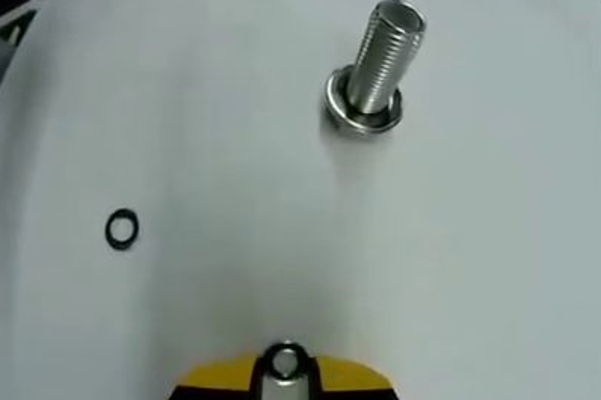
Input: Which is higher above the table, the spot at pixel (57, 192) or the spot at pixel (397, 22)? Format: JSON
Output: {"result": "spot at pixel (397, 22)"}
